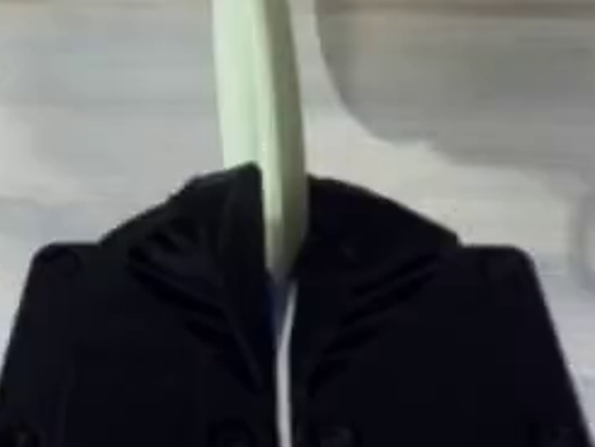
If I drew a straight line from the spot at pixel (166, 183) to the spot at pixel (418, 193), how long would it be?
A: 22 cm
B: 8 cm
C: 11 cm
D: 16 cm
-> C: 11 cm
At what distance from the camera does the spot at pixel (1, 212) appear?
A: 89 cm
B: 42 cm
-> B: 42 cm
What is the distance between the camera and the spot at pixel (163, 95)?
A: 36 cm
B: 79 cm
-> A: 36 cm
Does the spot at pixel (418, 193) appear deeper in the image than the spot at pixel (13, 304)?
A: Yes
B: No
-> B: No
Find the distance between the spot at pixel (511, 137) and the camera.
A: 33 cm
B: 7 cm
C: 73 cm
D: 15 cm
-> A: 33 cm
